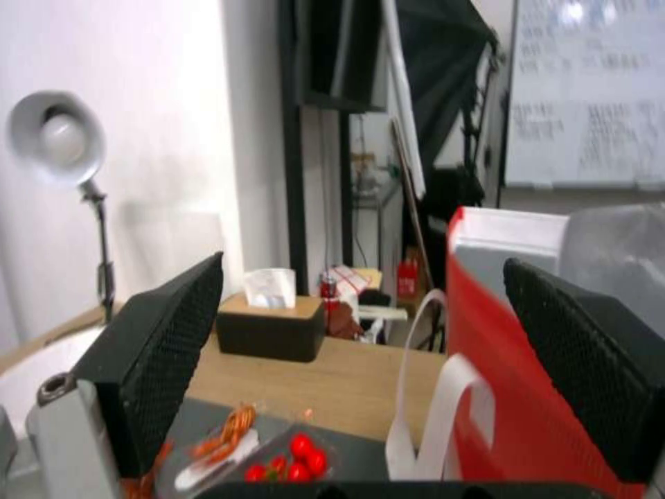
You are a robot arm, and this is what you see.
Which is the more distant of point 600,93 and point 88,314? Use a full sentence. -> Of the two, point 600,93 and point 88,314, the farther is point 600,93.
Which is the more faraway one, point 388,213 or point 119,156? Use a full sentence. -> For point 388,213 versus point 119,156, the deeper object is point 388,213.
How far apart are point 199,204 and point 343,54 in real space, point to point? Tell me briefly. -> Straight-line distance, point 199,204 to point 343,54: 49.8 centimetres.
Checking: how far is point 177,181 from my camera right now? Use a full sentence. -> Point 177,181 lies at roughly 83.0 centimetres from the camera.
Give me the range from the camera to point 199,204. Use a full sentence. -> From the viewpoint of this photo, point 199,204 is 82.6 centimetres away.
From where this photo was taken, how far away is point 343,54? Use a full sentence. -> From where the picture was taken, point 343,54 is about 94.1 centimetres away.
